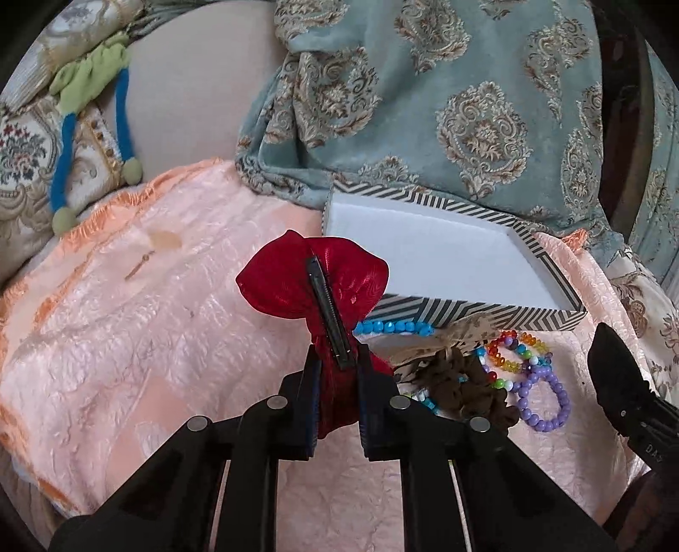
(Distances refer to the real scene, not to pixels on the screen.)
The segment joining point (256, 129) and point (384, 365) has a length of 46.9cm.
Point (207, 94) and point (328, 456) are 67.5cm apart.
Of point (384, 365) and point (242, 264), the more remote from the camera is point (242, 264).
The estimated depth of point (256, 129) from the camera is 40.0cm.
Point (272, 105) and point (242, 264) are 34.0cm apart.
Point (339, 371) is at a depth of 10.0cm.
